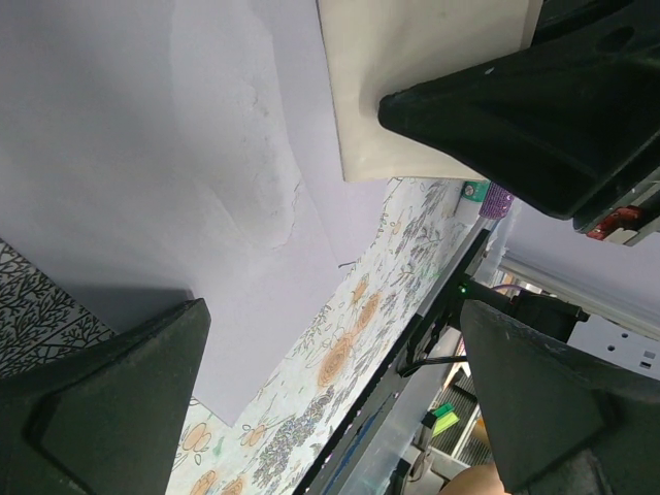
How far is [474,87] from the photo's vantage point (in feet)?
0.466

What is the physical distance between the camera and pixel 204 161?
128mm

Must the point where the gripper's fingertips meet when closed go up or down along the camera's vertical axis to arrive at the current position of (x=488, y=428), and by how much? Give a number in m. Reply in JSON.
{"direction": "down", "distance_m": 0.029}

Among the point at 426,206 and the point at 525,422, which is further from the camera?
the point at 426,206

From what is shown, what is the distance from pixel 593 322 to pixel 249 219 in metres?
0.406

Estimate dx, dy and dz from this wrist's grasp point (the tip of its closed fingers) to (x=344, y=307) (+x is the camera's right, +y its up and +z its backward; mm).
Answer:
(10, -17, -124)

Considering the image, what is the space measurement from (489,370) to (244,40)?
112mm

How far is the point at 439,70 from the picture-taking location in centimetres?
15.4

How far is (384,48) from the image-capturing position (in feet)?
0.500

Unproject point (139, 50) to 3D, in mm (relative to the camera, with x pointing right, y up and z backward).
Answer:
(-42, 44, -98)

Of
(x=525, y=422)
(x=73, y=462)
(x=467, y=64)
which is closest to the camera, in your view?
(x=73, y=462)

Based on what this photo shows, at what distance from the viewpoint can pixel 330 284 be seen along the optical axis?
240 mm

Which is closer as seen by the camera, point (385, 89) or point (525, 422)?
point (525, 422)

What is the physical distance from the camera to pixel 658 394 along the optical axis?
0.224 ft

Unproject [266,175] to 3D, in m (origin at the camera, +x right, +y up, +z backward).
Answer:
(-0.022, 0.025, -0.154)

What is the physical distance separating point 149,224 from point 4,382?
52 millimetres

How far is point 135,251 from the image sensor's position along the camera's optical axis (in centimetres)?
12.1

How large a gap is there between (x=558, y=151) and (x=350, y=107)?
7.6 cm

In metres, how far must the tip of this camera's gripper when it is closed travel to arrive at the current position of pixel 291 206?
0.047

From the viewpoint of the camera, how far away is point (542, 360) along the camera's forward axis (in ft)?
0.295

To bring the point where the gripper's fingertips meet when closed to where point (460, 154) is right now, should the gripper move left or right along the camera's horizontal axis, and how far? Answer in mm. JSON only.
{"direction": "right", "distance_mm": 49}

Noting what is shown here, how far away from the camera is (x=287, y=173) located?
0.537 feet

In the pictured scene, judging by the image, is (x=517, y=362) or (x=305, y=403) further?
(x=305, y=403)

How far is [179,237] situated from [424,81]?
0.099 metres

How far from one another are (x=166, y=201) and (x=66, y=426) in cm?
6.5

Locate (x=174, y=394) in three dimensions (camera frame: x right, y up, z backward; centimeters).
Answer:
(-4.3, -4.0, -12.1)

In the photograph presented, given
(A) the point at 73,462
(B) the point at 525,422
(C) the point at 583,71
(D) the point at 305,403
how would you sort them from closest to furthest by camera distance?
(A) the point at 73,462 → (B) the point at 525,422 → (C) the point at 583,71 → (D) the point at 305,403
